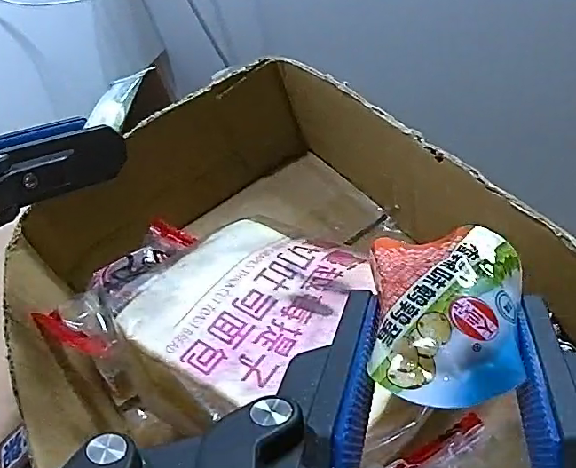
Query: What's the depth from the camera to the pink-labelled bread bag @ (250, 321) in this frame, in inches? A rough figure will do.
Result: roughly 7 in
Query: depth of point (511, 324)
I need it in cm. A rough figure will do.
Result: roughly 10 cm
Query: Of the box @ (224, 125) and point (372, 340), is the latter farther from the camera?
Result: no
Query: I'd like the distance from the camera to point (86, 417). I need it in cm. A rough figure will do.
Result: roughly 20 cm
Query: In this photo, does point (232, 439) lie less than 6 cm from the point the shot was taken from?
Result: no
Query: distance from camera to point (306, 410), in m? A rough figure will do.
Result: roughly 0.09 m
